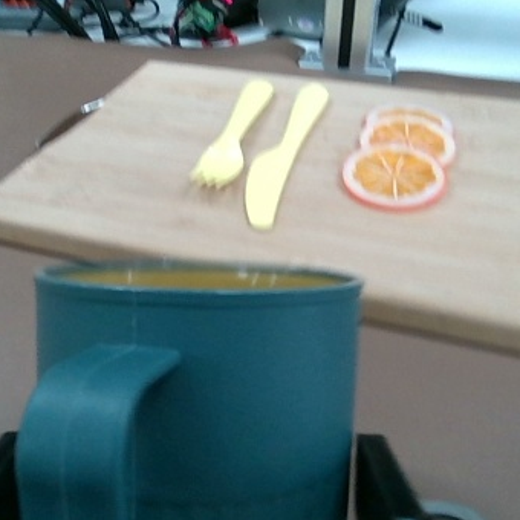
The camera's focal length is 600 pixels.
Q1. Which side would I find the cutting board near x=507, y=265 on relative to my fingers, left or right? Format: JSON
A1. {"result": "right"}

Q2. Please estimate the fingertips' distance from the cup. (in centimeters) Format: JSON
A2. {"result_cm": 5.5}

